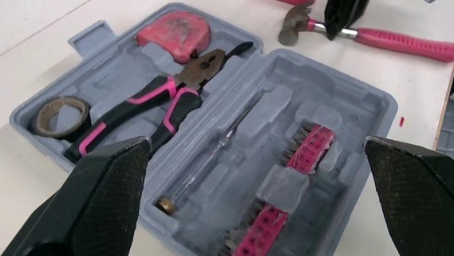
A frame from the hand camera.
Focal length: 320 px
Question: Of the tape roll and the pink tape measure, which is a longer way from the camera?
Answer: pink tape measure

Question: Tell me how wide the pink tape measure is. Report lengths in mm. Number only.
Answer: 61

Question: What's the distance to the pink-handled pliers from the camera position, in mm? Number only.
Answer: 261

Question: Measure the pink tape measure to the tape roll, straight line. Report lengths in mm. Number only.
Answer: 125

